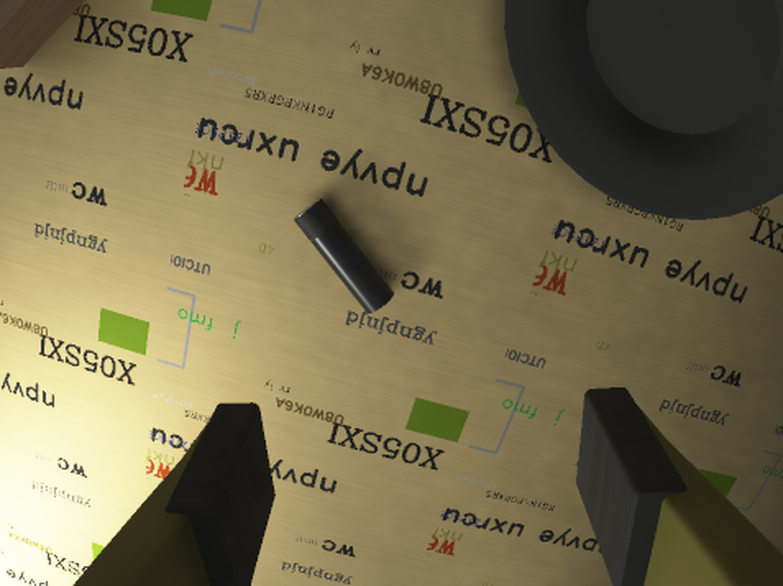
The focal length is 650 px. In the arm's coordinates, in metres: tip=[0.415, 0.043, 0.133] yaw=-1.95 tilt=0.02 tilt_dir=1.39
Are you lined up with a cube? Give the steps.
Cube: at (0, 0)
Going straight down, the gripper lands at: (424, 225)
Gap right in the image: about -0.152 m
Gap up in the image: about 0.109 m
Image right, in the arm's axes = (cos(yaw), sin(yaw)) = (cos(-1.95), sin(-1.95)) = (-0.370, -0.929)
Image up, in the arm's axes = (-sin(yaw), cos(yaw)) = (0.929, -0.370)
Move = gap right * image right + gap up * image up = -0.152 * (-0.370, -0.929) + 0.109 * (0.929, -0.370) = (0.158, 0.101) m
New position = tip + move = (0.415, 0.043) + (0.158, 0.101) = (0.573, 0.144) m
Distance to move = sqrt(0.158^2 + 0.101^2) = 0.188 m
Lined up (within 0.02 m)? 0.188 >= 0.02, so no
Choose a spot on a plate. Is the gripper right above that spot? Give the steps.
Plate: at (683, 64)
Going straight down, the gripper lands at: (424, 225)
Gap right in the image: about 0.107 m
Gap up in the image: about 0.067 m
Image right, in the arm's axes = (cos(yaw), sin(yaw)) = (cos(-1.95), sin(-1.95)) = (-0.370, -0.929)
Image up, in the arm's axes = (-sin(yaw), cos(yaw)) = (0.929, -0.370)
Move = gap right * image right + gap up * image up = 0.107 * (-0.370, -0.929) + 0.067 * (0.929, -0.370) = (0.023, -0.124) m
New position = tip + move = (0.415, 0.043) + (0.023, -0.124) = (0.438, -0.081) m
Distance to move = sqrt(0.023^2 + (-0.124)^2) = 0.126 m
Lined up (within 0.02 m)? 0.126 >= 0.02, so no
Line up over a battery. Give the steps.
Battery: at (343, 256)
Going straight down, the gripper lands at: (424, 225)
Gap right in the image: about -0.032 m
Gap up in the image: about -0.009 m
Image right, in the arm's axes = (cos(yaw), sin(yaw)) = (cos(-1.95), sin(-1.95)) = (-0.370, -0.929)
Image up, in the arm's axes = (-sin(yaw), cos(yaw)) = (0.929, -0.370)
Move = gap right * image right + gap up * image up = -0.032 * (-0.370, -0.929) + (-0.009) * (0.929, -0.370) = (0.003, 0.033) m
New position = tip + move = (0.415, 0.043) + (0.003, 0.033) = (0.418, 0.076) m
Distance to move = sqrt(0.003^2 + 0.033^2) = 0.033 m
Already lined up (within 0.02 m)? 0.033 >= 0.02, so no
